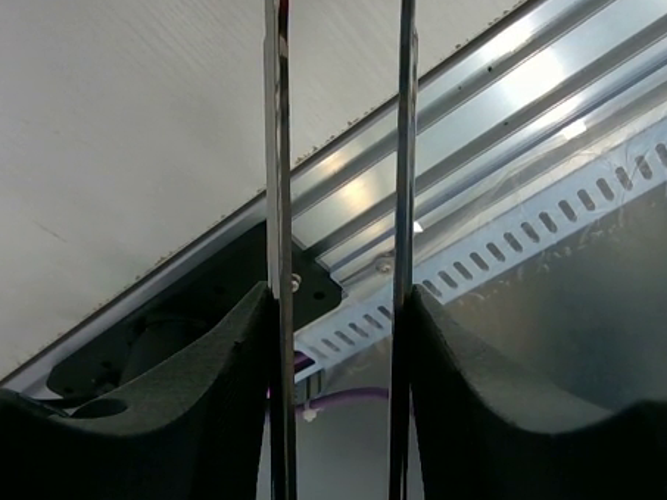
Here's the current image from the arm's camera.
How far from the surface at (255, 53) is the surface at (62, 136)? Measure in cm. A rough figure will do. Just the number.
10
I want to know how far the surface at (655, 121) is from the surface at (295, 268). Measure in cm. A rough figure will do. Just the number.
20
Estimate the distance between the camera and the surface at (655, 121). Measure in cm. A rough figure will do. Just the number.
28
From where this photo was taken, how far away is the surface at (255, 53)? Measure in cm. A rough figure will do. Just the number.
25
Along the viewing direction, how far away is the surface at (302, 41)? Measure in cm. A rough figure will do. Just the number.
25
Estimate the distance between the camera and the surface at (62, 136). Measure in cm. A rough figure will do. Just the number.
27
